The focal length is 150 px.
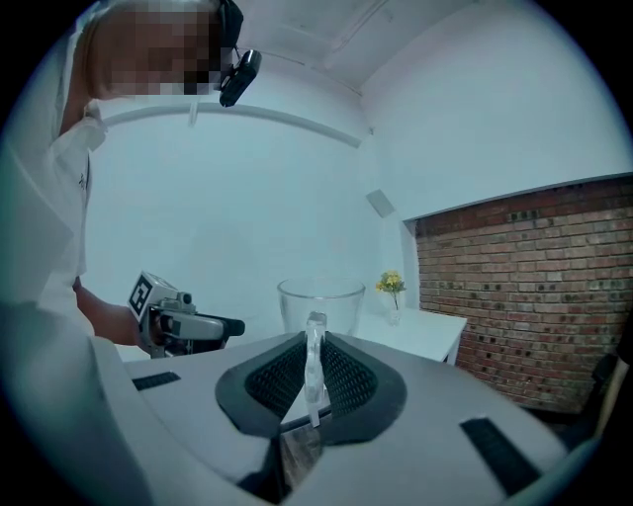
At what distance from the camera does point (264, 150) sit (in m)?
0.726

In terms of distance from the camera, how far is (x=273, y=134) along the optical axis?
0.754 m

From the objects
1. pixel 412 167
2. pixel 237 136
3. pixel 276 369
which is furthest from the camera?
pixel 412 167

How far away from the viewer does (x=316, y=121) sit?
2.738 ft

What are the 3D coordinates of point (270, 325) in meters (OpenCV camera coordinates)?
(-0.234, 0.352, 0.682)

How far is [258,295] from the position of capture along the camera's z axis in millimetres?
671

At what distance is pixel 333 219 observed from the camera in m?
0.903

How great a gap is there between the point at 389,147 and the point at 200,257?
1.472m

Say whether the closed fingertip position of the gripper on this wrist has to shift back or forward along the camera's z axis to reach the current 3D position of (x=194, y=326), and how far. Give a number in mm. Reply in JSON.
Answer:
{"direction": "forward", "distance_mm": 25}

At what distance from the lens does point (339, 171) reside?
0.963 metres

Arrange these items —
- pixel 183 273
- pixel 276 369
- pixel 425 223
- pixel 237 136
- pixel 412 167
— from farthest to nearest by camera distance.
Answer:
1. pixel 425 223
2. pixel 412 167
3. pixel 237 136
4. pixel 183 273
5. pixel 276 369

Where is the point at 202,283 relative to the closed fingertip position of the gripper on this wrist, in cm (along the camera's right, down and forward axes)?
(-50.3, 7.2, 45.1)

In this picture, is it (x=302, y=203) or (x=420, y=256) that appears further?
(x=420, y=256)

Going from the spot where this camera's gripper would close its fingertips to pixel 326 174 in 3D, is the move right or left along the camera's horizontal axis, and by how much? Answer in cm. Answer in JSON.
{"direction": "right", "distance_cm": 6.7}

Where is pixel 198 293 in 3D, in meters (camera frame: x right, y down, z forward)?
(-0.527, 0.169, 0.545)

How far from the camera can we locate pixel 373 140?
0.966 m

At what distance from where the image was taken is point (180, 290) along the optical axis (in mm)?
508

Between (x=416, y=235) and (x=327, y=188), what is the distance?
780 millimetres

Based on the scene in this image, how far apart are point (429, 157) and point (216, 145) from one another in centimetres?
129.8

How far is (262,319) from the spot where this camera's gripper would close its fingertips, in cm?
67.2

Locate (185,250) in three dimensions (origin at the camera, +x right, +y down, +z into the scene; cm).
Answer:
(-58.3, -1.9, 53.1)

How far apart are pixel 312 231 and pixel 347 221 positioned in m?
0.274

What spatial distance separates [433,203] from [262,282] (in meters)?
1.110

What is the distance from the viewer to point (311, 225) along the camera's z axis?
2.720 ft

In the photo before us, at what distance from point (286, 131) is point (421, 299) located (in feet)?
5.113

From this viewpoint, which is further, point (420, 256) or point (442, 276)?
point (420, 256)

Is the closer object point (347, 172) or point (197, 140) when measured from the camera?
point (197, 140)
